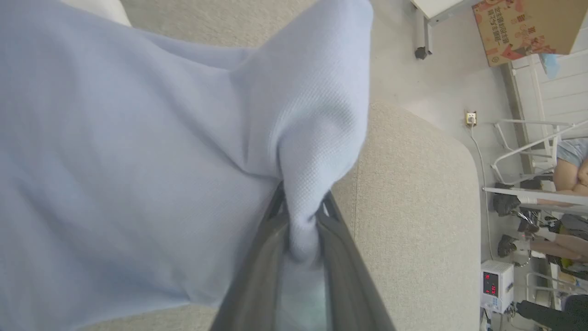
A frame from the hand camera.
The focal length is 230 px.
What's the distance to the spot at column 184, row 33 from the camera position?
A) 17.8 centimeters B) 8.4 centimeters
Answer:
A
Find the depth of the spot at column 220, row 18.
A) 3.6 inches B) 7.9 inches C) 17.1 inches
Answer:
B
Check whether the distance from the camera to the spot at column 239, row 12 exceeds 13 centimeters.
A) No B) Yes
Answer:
B
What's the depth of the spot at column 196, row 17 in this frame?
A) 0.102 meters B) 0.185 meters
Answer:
B
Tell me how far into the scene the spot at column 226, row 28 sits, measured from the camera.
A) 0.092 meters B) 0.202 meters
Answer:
B
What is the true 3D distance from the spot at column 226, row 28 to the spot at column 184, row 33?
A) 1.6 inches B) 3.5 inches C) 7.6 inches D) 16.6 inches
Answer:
A
